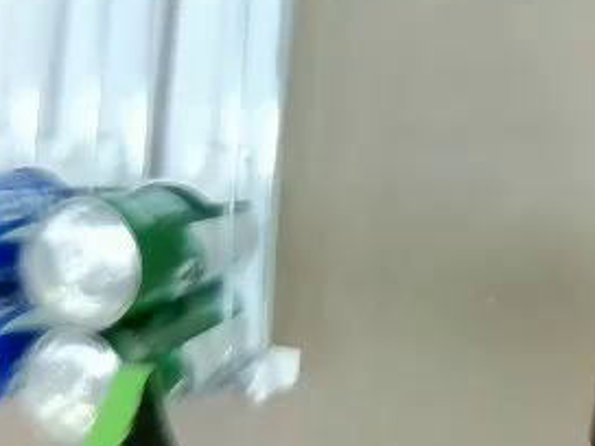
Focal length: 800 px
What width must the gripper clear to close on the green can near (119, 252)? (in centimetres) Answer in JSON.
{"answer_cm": 4.8}
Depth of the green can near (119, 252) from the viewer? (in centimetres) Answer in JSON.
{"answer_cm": 28.6}
